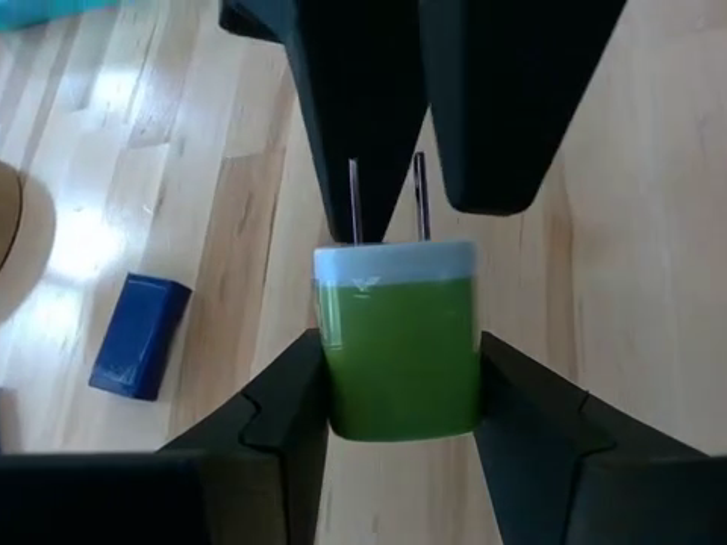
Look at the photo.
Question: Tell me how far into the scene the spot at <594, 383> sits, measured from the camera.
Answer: Approximately 18 cm.

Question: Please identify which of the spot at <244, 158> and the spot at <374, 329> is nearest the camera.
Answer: The spot at <374, 329>.

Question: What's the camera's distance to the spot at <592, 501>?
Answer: Approximately 6 cm.

